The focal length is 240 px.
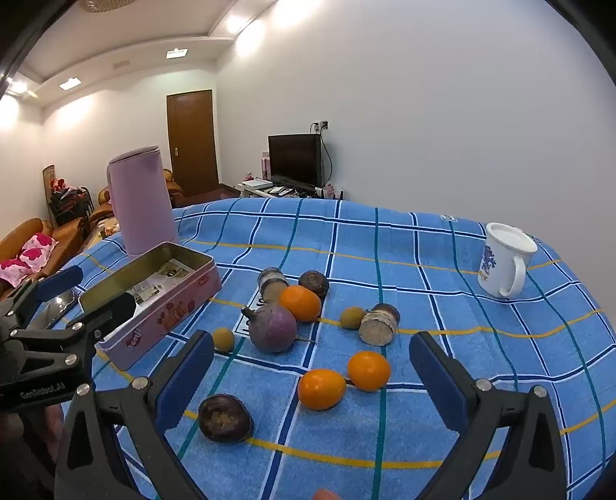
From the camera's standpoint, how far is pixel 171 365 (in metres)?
0.072

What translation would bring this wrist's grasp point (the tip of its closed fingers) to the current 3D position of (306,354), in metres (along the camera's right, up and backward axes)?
(-0.005, -0.054, -0.099)

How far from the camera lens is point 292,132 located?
2.047m

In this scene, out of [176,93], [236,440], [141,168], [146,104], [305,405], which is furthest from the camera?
[176,93]

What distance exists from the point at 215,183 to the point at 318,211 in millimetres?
4419

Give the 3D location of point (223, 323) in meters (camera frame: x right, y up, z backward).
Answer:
(-0.105, -0.071, -0.268)

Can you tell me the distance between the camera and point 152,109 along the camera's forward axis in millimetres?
2746

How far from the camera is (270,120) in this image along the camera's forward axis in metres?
2.258

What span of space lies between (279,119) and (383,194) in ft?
4.808

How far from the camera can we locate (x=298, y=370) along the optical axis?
0.210m

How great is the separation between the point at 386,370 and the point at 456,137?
1327mm

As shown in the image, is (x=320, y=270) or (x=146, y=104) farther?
(x=146, y=104)

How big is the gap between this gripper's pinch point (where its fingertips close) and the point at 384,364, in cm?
9.9

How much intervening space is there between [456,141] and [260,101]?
230.8 centimetres

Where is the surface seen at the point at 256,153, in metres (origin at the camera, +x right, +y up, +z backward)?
(-0.687, 1.426, -2.720)

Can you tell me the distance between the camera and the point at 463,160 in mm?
994

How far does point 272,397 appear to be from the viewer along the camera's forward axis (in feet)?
0.605

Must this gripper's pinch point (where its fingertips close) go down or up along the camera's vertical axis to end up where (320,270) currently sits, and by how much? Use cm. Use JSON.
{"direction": "up", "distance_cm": 2.9}

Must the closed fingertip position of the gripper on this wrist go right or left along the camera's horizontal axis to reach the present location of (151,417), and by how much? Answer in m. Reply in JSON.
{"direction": "left", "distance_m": 0.048}

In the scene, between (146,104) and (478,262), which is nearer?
(478,262)

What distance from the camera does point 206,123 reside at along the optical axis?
3.497 m

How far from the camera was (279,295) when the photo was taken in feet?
0.936

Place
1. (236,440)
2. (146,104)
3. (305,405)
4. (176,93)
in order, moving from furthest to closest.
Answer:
1. (176,93)
2. (146,104)
3. (305,405)
4. (236,440)

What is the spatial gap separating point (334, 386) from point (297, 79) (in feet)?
7.865

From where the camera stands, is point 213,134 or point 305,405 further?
point 213,134

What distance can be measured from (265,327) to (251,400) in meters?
0.071

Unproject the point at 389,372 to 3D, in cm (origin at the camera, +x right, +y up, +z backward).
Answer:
(6.9, -9.4, -18.4)
